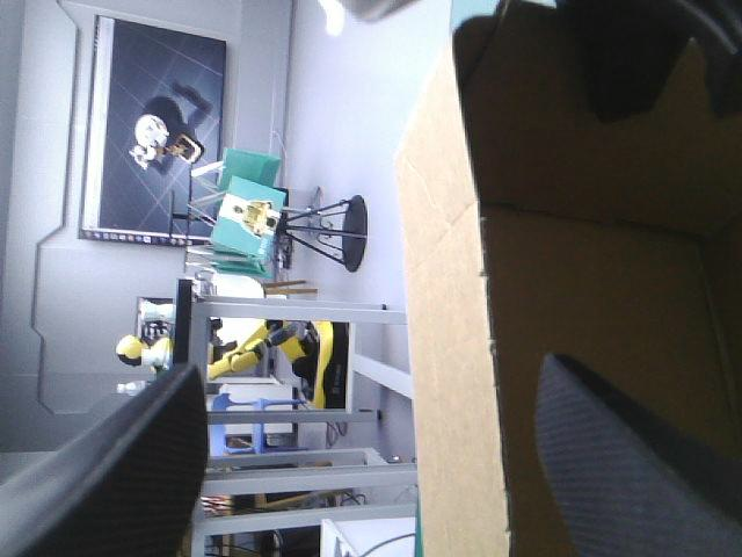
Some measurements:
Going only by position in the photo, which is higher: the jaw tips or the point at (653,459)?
the jaw tips
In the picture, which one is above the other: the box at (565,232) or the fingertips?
the box at (565,232)
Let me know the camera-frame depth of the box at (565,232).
302 millimeters
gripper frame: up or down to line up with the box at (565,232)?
down
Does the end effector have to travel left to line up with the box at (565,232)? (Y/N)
N
